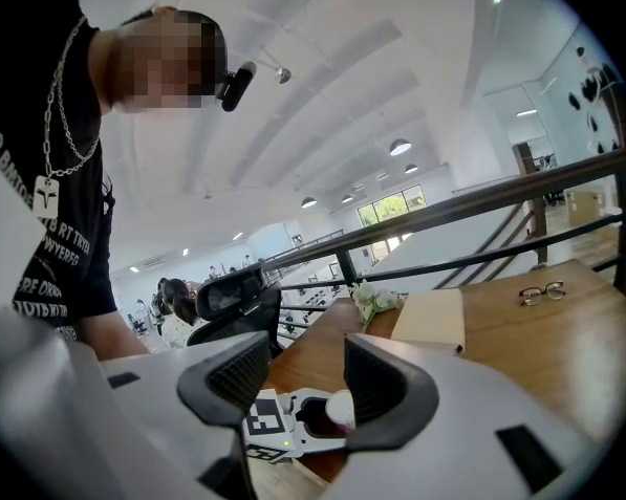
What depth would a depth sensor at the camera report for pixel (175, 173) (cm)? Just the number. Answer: 274.5
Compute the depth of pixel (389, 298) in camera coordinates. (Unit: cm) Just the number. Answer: 50.6
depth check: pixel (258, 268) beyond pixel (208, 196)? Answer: No.
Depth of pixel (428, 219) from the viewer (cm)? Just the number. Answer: 50.7
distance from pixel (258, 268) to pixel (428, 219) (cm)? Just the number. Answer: 68.6
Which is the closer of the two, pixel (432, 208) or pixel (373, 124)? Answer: pixel (432, 208)
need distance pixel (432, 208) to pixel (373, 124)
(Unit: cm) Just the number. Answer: 486.0
